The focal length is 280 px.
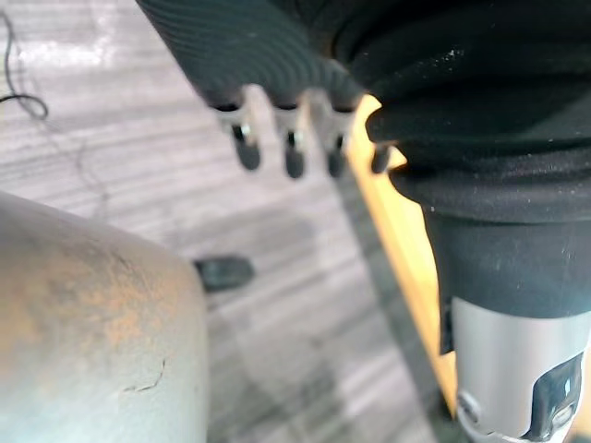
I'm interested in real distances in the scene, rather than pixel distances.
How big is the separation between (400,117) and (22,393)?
156 mm

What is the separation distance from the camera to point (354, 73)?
0.216ft

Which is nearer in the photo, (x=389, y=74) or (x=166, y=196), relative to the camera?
(x=389, y=74)

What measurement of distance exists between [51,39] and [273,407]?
31.36 inches

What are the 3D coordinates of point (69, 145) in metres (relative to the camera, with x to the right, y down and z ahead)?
(-0.407, -0.149, 0.479)

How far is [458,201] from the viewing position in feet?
0.186

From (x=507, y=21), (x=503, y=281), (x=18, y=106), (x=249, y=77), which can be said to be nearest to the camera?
(x=507, y=21)

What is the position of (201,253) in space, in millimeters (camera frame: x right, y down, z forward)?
(-193, 41, 520)

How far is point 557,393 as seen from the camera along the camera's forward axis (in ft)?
0.238

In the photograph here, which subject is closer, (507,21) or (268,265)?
(507,21)

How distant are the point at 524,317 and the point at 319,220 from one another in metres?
0.569

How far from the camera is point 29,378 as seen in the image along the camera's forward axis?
0.103 meters

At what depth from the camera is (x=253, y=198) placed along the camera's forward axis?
58.2 centimetres

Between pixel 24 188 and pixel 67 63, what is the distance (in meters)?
0.253

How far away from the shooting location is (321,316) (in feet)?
1.902

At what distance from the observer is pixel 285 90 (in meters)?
0.105

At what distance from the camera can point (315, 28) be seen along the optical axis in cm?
6.2

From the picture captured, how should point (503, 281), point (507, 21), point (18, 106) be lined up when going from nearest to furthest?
1. point (507, 21)
2. point (503, 281)
3. point (18, 106)

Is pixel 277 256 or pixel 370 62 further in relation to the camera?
pixel 277 256

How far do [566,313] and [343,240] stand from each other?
0.582 m

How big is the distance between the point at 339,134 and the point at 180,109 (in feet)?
1.768

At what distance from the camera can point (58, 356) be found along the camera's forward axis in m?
0.113

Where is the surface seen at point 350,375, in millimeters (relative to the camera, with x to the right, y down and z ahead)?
(94, 296, 574)
